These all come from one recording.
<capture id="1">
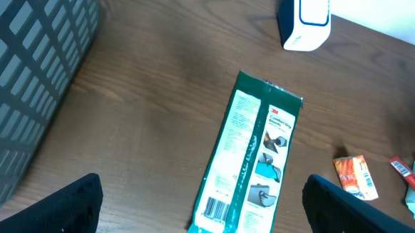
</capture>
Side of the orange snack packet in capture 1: right.
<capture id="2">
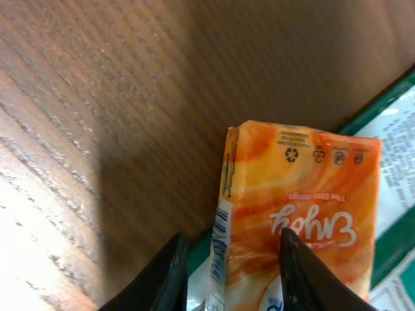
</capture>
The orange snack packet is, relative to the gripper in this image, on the right.
